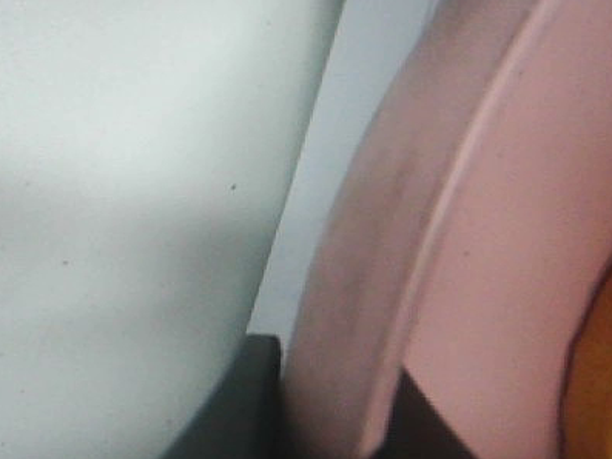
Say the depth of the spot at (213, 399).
About 9.4 cm
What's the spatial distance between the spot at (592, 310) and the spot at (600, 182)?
About 3.0 cm
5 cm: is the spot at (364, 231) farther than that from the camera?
Yes
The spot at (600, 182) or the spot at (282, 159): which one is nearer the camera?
The spot at (600, 182)
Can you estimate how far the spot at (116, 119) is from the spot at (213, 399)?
About 9.5 cm
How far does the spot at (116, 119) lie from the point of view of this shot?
About 17.1 cm
